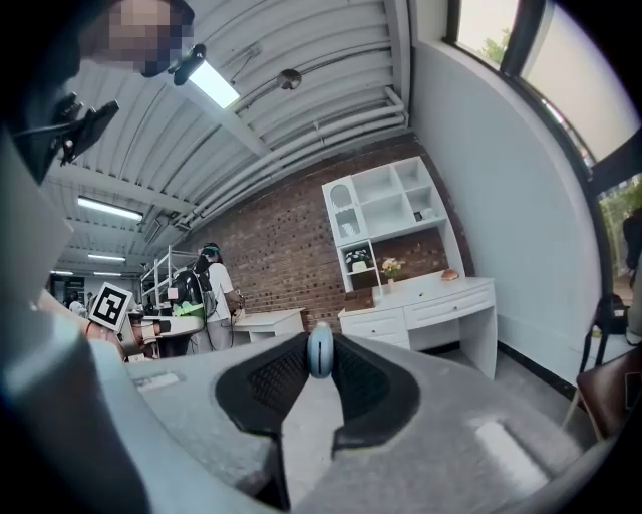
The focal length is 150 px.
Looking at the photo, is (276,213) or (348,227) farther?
(276,213)

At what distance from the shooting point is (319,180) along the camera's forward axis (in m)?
1.836

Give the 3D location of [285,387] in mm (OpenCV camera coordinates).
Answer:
(-22, 77, 71)

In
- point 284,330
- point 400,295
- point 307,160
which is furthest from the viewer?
point 307,160

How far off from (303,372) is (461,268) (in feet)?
4.770

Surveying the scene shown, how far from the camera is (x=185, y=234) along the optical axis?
2608mm

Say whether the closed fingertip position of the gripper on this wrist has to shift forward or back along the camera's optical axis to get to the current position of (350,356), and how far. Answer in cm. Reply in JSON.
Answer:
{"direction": "back", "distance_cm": 2.6}

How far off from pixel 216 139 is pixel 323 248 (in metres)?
2.002

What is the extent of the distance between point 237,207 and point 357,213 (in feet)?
6.763

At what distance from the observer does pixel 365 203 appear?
1294mm

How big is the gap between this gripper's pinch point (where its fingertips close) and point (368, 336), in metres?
0.908

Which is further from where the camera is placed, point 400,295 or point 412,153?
point 412,153

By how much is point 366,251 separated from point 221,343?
1568 mm

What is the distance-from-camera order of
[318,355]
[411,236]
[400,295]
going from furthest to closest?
[411,236]
[400,295]
[318,355]

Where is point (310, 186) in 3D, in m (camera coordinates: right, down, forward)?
(-0.152, -0.926, 1.868)

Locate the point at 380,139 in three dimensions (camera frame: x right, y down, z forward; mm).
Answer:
(773, -1553, 1619)

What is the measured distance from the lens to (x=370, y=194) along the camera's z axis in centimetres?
151.0

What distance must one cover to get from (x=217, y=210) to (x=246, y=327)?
6.687 feet

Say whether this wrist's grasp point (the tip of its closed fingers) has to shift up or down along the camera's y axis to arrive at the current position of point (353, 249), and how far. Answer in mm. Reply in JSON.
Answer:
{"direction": "up", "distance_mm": 121}

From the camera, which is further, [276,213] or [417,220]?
[276,213]

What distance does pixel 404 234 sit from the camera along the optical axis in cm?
138.6

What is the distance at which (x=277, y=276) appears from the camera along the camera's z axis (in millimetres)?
1875

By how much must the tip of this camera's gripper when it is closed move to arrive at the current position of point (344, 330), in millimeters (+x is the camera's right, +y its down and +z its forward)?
(150, 418, 791)

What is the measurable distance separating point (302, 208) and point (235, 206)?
52.74 inches

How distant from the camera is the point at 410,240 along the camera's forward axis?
141.2 centimetres

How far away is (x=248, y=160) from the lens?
1.912 m

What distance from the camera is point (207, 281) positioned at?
3.922 feet
